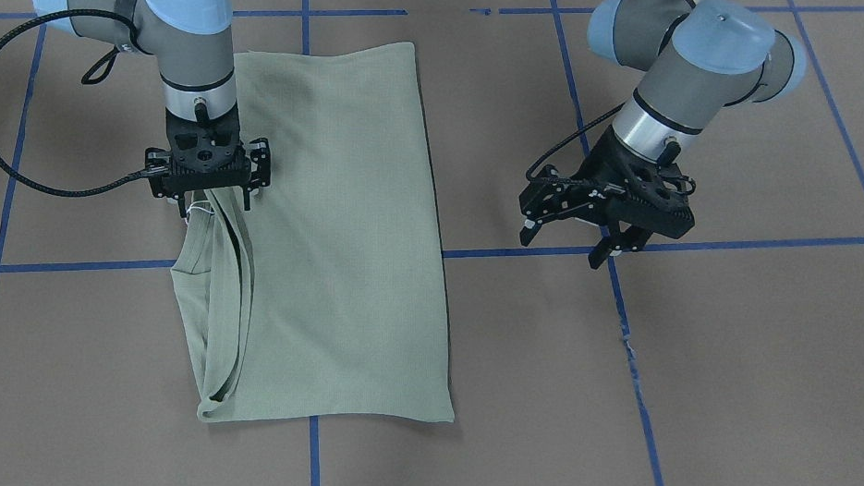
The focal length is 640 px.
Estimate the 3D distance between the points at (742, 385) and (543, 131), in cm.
40.7
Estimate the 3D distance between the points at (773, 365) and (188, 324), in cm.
73.7
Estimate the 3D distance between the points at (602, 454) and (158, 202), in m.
0.63
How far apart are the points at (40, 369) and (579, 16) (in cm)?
91.9
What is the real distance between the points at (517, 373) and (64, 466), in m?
0.54
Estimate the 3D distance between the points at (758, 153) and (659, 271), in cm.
25.5
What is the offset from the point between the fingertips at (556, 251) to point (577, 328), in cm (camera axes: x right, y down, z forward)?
4.1, 10.3, 4.7
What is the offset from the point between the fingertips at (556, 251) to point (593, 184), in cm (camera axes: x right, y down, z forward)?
0.9, -8.2, -9.2
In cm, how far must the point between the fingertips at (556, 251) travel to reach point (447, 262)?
14.2
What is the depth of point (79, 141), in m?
0.89
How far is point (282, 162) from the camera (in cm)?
87.6
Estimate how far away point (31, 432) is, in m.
0.73
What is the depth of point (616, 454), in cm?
74.7
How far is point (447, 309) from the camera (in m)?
0.80
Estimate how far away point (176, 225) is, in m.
0.84
